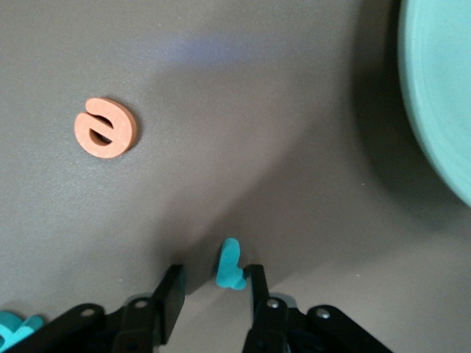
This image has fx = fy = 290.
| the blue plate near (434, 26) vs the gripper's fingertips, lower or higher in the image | higher |
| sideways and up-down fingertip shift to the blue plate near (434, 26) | right: 9.6 cm, then up: 13.0 cm |
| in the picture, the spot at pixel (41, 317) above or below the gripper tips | below |
